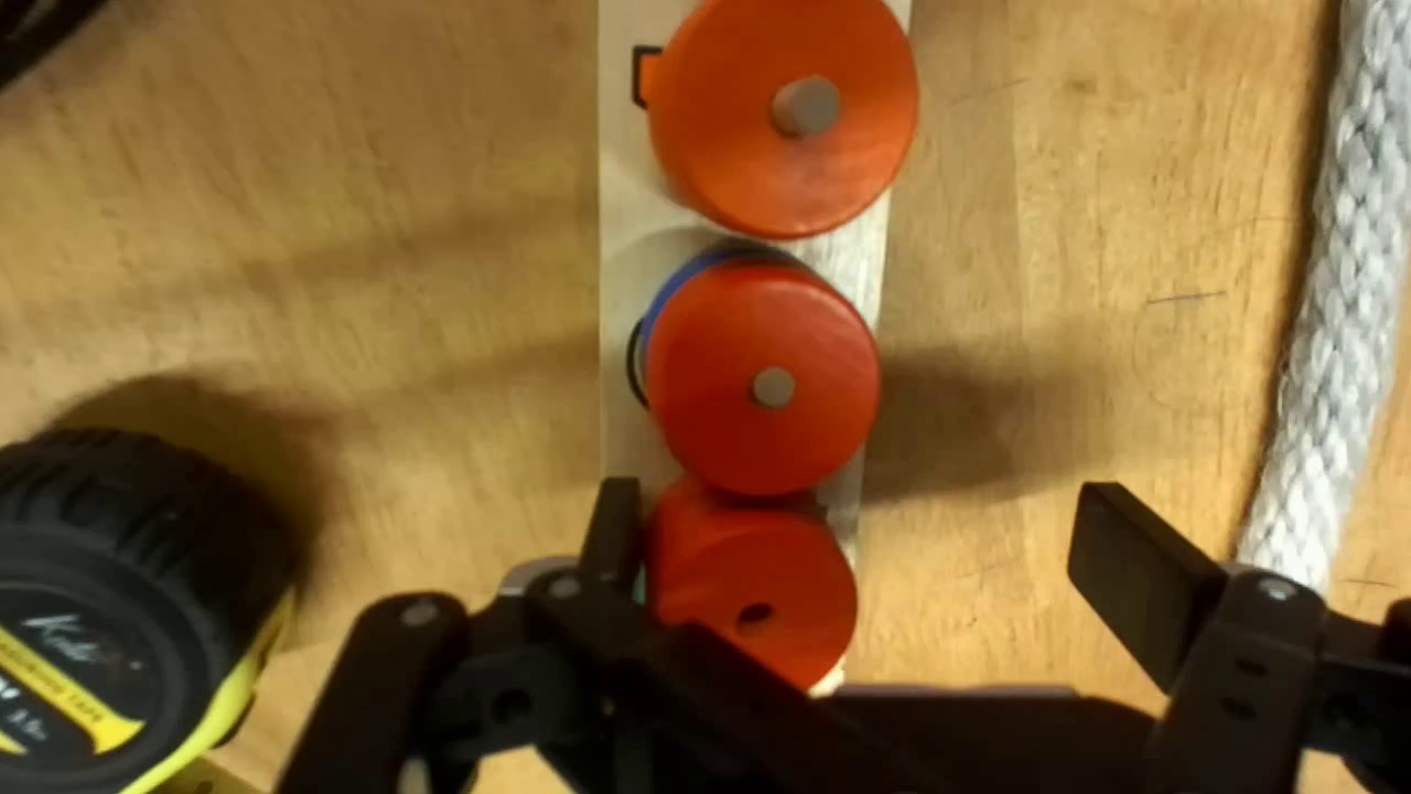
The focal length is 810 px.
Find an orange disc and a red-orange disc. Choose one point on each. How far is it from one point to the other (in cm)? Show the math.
Orange disc: pixel (781, 185), depth ~ 11.9 cm
Red-orange disc: pixel (746, 564), depth ~ 13.8 cm
Difference in the image plane ~ 6.0 cm
Depth difference = 13.8 - 11.9 = 1.9 cm
Distance = sqrt(difference in the image plane**2 + depth difference**2) = sqrt(6.0**2 + 1.9**2) = 6.3 cm
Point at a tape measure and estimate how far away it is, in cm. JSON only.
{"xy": [144, 542], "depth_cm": 12.9}
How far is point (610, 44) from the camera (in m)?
0.140
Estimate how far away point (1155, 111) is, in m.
0.161
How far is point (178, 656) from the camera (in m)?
0.132
